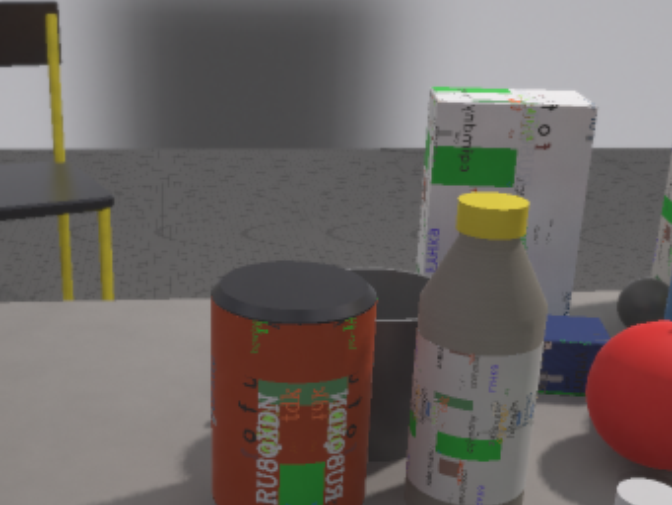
The spot at pixel (54,348) lies at roughly 62.1 centimetres from the camera.
The depth at the spot at pixel (617,361) is 49.1 centimetres.
From the camera's viewpoint, the farther of the spot at pixel (306,399) and the spot at pixel (428,214) is the spot at pixel (428,214).
Straight-line distance, the spot at pixel (617,361) to the spot at pixel (535,379): 8.0 centimetres.
The camera sees the spot at pixel (535,379) at a depth of 43.1 centimetres.
The camera sees the spot at pixel (471,298) at a depth of 41.3 centimetres.
